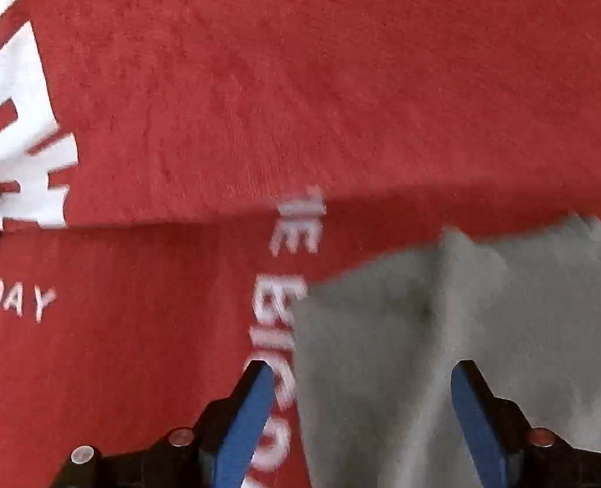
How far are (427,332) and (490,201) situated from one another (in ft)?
0.28

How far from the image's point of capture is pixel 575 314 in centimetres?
16.1

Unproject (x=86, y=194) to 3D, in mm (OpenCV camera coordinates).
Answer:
(-142, -34, 207)

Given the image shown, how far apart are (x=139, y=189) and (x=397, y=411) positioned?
178 millimetres

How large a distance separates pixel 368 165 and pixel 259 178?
0.05m

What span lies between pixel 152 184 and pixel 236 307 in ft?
0.31

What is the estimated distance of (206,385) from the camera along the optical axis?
0.21m

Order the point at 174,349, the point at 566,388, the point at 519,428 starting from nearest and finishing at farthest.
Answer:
the point at 519,428 < the point at 566,388 < the point at 174,349

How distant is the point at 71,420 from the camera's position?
189mm

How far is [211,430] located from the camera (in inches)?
3.21

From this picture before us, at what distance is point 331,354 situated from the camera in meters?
0.17

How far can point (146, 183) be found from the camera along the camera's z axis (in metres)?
0.18

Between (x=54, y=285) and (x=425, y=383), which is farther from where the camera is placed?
(x=54, y=285)

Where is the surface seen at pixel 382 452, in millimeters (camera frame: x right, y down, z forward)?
(36, 98, 147)

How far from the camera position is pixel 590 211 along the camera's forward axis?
0.570 feet

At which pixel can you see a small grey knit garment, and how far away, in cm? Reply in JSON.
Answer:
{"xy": [562, 359], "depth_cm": 15.2}

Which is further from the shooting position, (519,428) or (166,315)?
(166,315)

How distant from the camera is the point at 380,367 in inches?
6.59
